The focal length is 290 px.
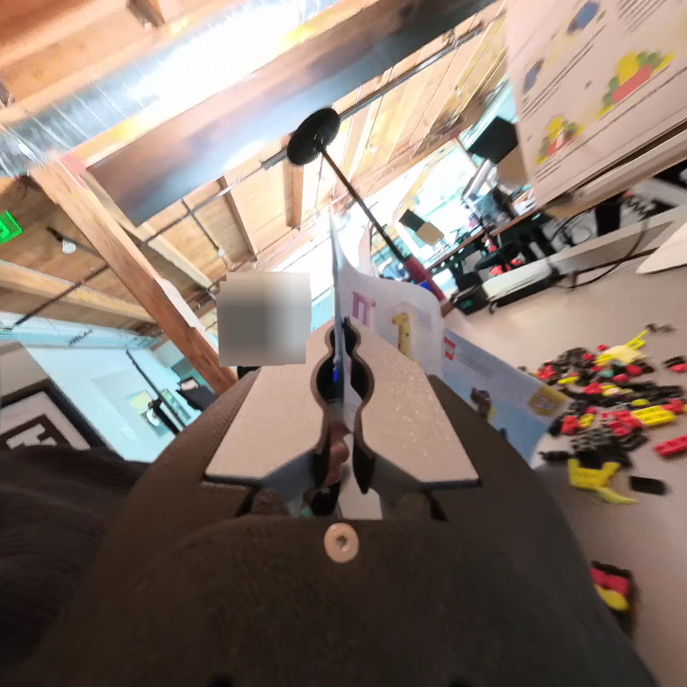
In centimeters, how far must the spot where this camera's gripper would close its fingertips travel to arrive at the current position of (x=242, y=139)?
278.8

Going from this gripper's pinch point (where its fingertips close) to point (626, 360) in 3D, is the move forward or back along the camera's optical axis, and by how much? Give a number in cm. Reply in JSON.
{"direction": "forward", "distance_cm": 12.9}

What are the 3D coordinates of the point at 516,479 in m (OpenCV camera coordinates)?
(0.038, 0.030, 0.064)

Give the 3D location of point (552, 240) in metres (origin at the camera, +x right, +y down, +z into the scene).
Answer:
(2.025, -0.998, 2.786)

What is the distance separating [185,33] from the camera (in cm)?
165.2

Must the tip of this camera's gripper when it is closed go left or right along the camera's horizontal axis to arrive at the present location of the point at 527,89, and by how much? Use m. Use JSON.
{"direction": "right", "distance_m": 0.271}

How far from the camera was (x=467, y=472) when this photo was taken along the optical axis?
0.215 ft

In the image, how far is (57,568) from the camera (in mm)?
190

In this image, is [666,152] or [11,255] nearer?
[666,152]

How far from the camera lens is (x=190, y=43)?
167.0cm

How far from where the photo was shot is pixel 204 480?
0.064 metres

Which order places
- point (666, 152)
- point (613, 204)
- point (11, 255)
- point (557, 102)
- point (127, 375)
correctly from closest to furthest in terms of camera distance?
point (666, 152) → point (557, 102) → point (613, 204) → point (11, 255) → point (127, 375)

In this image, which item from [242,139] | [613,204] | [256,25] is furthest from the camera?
[242,139]

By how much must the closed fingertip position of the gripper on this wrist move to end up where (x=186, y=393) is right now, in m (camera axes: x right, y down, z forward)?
(-0.665, 0.224, 1.069)

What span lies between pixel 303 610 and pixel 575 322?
49.3 cm

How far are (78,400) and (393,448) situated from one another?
470.6cm

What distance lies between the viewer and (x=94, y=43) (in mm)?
1913

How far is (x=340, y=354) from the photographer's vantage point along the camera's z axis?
12.9 cm

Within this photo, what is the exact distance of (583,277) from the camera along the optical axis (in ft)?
1.688

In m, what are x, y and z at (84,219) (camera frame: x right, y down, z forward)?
(-1.677, -0.803, 1.868)

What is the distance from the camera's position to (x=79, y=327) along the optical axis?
4454 millimetres

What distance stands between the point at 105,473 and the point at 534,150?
0.704 m

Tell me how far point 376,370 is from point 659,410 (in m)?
0.257

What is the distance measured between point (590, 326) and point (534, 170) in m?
0.252

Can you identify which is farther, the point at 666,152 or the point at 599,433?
the point at 666,152

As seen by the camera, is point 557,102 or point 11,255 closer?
point 557,102

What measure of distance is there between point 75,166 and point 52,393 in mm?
2174
